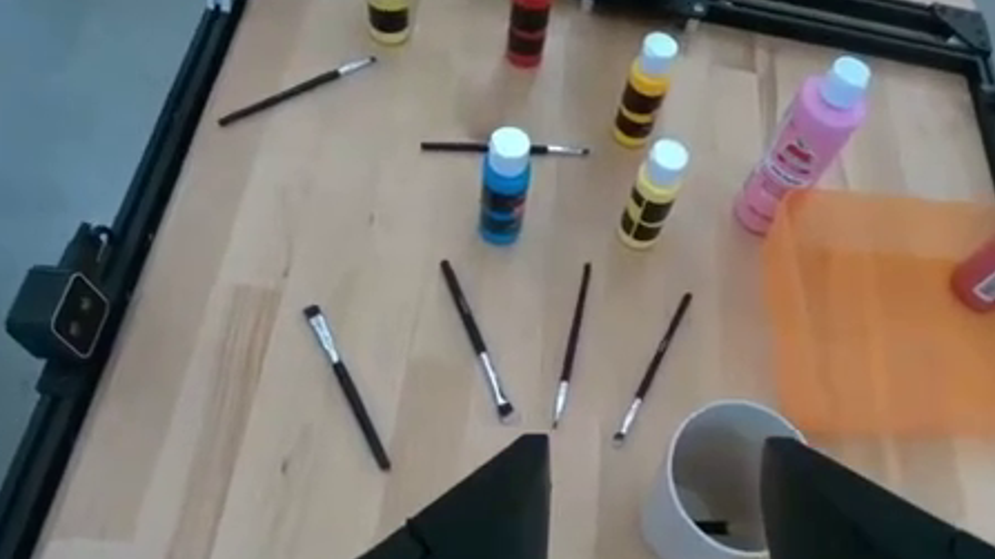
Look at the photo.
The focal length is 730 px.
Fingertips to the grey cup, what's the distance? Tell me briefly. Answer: 38.5cm from the fingertips.
